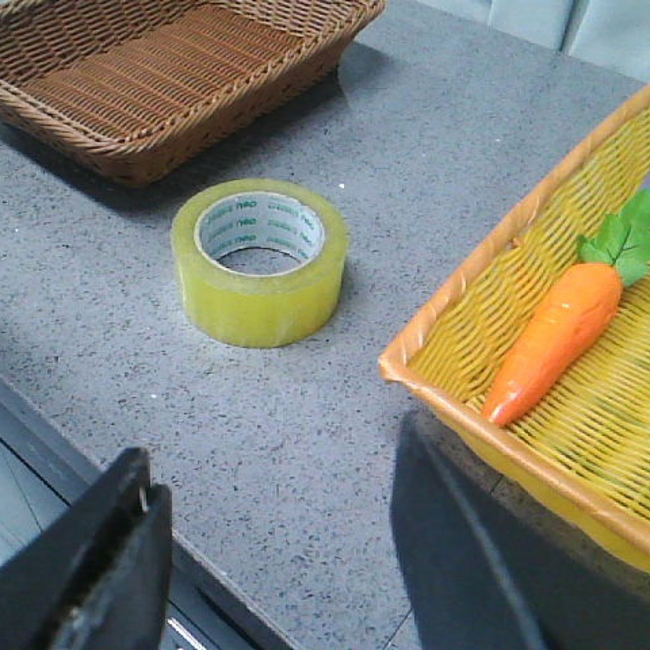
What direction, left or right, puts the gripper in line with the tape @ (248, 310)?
left
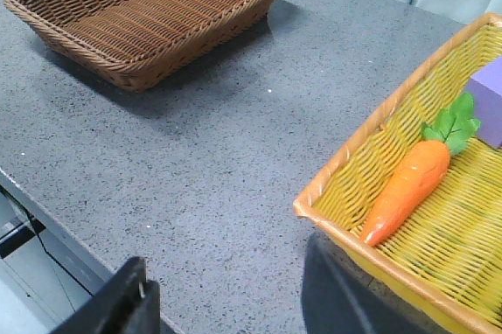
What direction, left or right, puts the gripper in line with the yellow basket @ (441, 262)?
right
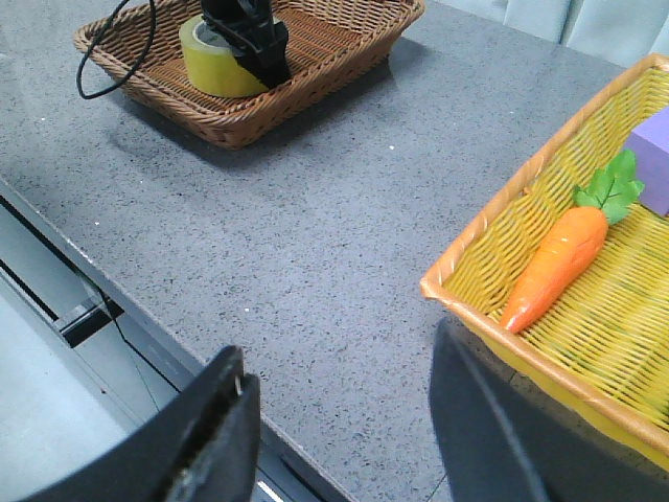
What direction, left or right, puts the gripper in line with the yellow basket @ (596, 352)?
right
